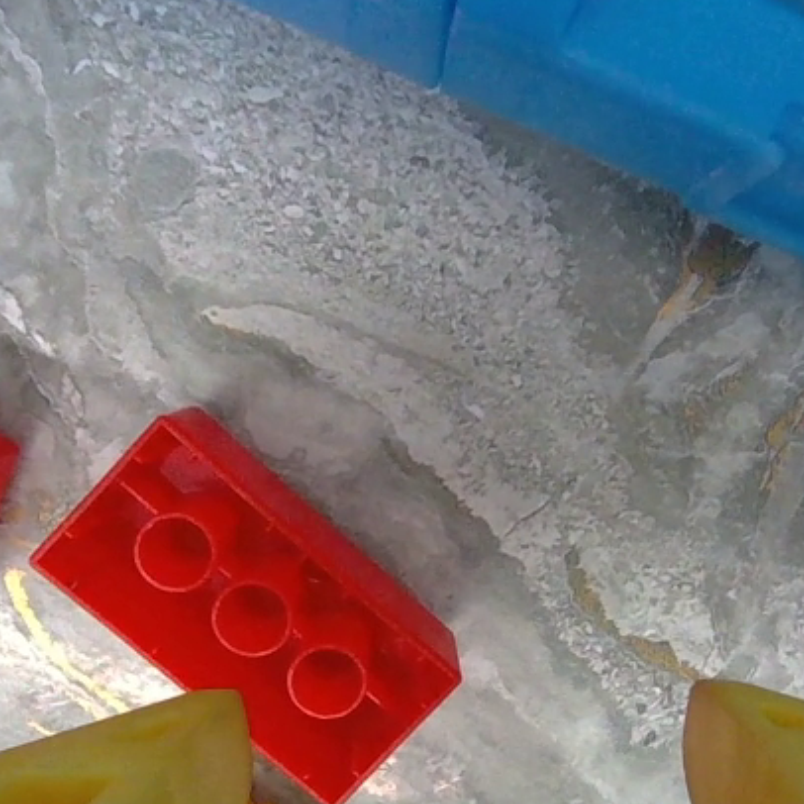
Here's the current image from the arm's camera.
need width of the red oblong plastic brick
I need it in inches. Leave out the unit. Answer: 1.4
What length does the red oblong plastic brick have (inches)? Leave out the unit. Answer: 2.5
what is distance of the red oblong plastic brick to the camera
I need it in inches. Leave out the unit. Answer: 5.0
